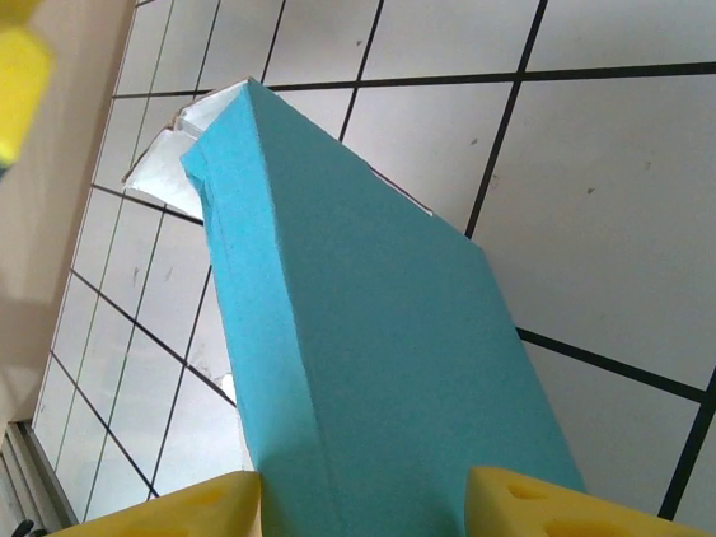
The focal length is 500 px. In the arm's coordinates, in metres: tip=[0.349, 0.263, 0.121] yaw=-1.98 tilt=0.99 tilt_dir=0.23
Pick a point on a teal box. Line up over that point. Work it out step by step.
Teal box: pixel (384, 378)
Spot straight below the gripper: (363, 496)
Offset right in the image ~ 0.003 m
Offset up in the image ~ 0.022 m
Image right, in the arm's axes = (cos(yaw), sin(yaw)) = (cos(-1.98), sin(-1.98)) = (-0.398, -0.917)
Image up, in the arm's axes = (-sin(yaw), cos(yaw)) = (0.917, -0.398)
Move = offset right * image right + offset up * image up = 0.003 * (-0.398, -0.917) + 0.022 * (0.917, -0.398) = (0.019, -0.012) m
Target = tip + move = (0.349, 0.263) + (0.019, -0.012) = (0.368, 0.251) m
Distance to move = sqrt(0.019**2 + (-0.012)**2) = 0.022 m
Lined up already (within 0.02 m)? 0.022 >= 0.02, so no
